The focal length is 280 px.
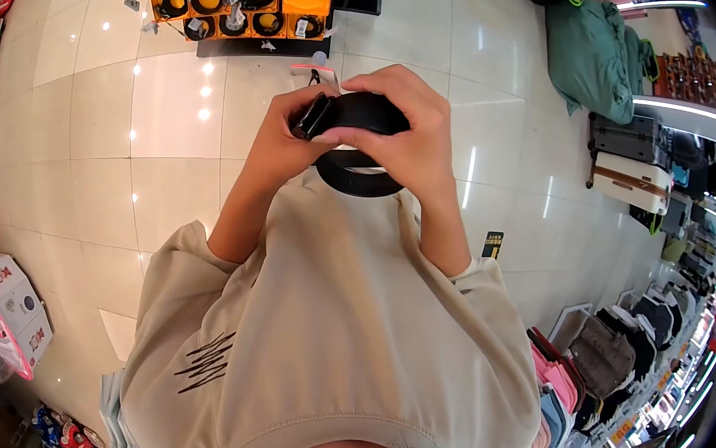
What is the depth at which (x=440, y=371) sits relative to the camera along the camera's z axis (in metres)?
0.221

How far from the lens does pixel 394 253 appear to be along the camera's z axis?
0.388 meters

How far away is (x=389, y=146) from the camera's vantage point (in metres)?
0.236

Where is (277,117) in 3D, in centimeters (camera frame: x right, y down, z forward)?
(-7.3, -9.9, 24.3)

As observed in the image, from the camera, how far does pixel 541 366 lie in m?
1.267

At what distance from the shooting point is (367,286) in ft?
0.985

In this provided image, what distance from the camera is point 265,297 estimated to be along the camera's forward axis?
0.246m

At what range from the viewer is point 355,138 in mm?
232

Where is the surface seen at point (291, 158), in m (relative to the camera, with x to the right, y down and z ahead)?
(-0.063, -0.062, 0.261)

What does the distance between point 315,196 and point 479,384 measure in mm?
358

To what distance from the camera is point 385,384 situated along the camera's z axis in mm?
198

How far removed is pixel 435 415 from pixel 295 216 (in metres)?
0.317

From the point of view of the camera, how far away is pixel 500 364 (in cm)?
25.0

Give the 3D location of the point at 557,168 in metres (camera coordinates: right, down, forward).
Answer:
(1.527, -0.393, 1.721)
